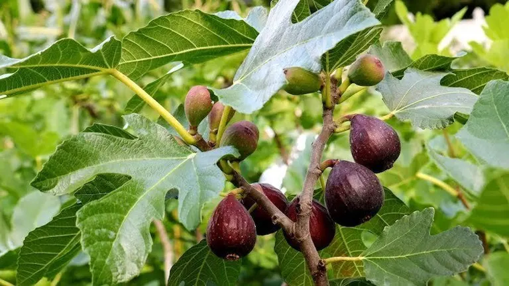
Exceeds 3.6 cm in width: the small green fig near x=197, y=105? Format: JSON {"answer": false}
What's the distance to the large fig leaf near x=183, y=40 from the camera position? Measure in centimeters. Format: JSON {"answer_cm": 79.9}
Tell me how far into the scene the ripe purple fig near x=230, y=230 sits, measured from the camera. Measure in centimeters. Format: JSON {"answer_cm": 69.8}
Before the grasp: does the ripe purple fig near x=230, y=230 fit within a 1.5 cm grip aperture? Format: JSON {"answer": false}
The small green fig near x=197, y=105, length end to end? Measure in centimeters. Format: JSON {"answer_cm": 3.8}
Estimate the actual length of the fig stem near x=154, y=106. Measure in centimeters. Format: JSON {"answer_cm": 9.1}
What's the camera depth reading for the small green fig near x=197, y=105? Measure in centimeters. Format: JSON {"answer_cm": 75.7}
